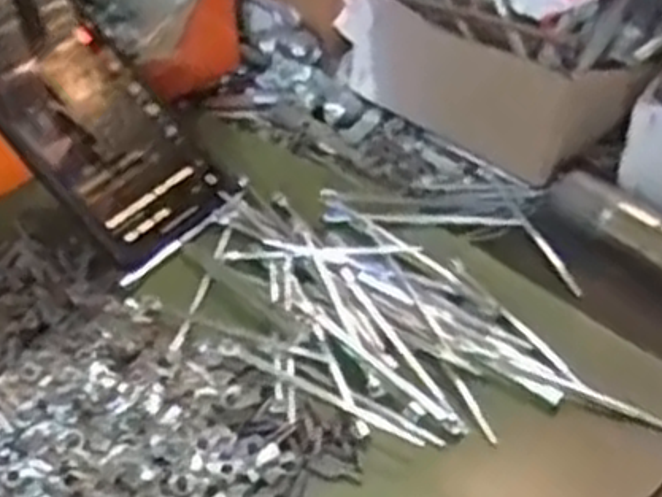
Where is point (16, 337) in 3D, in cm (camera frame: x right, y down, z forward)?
(-12.8, 3.6, 42.6)

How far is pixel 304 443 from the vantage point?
39.8 centimetres

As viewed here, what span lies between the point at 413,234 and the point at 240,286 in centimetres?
8.6

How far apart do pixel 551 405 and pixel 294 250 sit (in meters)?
0.128

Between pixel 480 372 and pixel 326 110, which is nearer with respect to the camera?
pixel 480 372

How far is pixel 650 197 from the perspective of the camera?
514mm

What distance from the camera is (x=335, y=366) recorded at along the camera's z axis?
1.396ft

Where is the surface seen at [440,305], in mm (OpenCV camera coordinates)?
(46, 24, 454)

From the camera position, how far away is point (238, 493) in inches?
14.81

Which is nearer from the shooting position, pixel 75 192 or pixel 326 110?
pixel 75 192

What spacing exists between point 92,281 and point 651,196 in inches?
10.40

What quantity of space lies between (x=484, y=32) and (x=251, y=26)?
17.7 centimetres

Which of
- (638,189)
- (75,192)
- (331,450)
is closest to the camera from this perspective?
(331,450)

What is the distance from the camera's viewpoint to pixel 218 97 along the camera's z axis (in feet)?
1.950

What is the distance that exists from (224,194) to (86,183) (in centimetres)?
6.7

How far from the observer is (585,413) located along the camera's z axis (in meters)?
0.421

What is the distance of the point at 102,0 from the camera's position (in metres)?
0.651

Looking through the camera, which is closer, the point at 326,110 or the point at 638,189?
the point at 638,189

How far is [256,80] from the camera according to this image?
59.5 centimetres

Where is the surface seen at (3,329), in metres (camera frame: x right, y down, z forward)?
(-0.134, 0.033, 0.428)

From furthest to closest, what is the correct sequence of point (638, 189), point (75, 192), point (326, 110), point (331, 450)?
1. point (326, 110)
2. point (638, 189)
3. point (75, 192)
4. point (331, 450)

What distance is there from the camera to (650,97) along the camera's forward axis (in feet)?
1.595

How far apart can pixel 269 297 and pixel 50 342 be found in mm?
93
